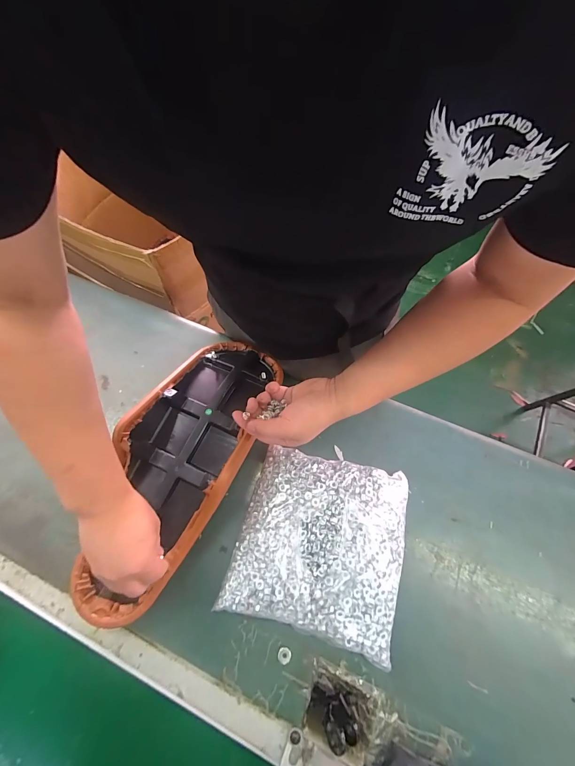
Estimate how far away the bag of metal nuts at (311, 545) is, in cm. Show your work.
Endpoints: (337, 447), (278, 622)
Real span ≈ 28.0 cm
Apparent span = √((337 - 278)² + (622 - 447)²) = 185 px
Focal length ≈ 320 px
Distance from the camera = focal length × real span / apparent span = 320 × 28.0 / 185 = 48.4 cm
